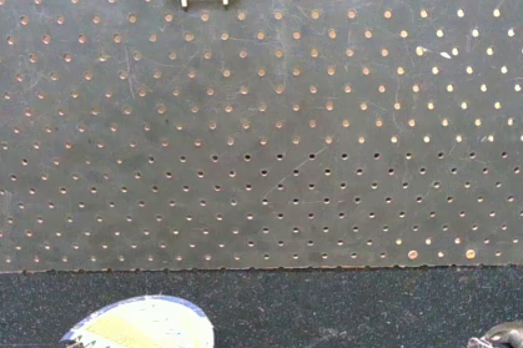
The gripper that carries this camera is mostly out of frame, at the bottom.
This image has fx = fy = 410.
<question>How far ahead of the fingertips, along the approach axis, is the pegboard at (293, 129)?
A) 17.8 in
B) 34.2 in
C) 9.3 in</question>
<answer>C)</answer>
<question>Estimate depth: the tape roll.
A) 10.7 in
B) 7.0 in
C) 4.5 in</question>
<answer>A)</answer>
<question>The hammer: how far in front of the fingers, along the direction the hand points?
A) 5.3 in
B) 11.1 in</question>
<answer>A)</answer>
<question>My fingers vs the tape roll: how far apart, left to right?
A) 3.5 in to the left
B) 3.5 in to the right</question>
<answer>A)</answer>
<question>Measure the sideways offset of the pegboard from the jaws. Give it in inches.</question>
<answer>0.4 in to the right</answer>
